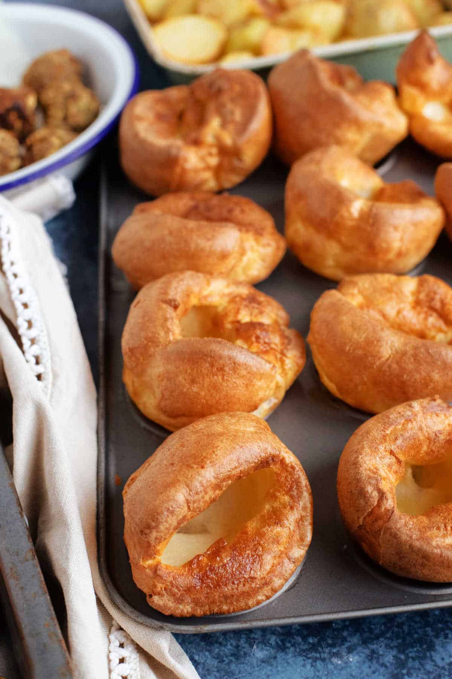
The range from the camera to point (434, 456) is 16.6 in.
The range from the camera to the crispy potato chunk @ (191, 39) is 24.2 in.
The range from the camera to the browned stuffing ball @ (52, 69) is 23.4 in.
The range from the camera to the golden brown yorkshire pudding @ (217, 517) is 16.5 in.
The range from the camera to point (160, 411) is 17.6 in.
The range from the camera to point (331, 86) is 21.3 in.
